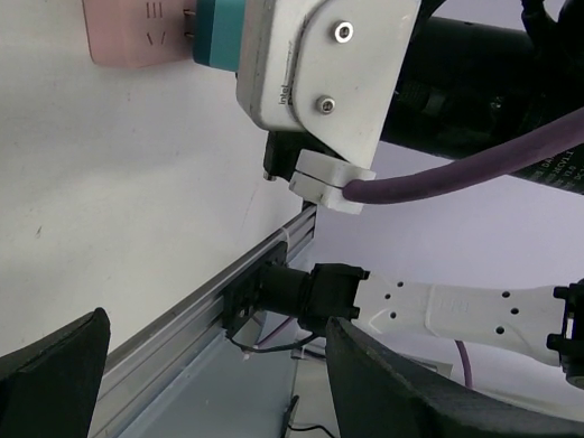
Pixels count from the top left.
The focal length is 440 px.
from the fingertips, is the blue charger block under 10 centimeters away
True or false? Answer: false
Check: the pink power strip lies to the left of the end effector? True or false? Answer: true
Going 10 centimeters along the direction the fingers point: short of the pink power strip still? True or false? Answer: true
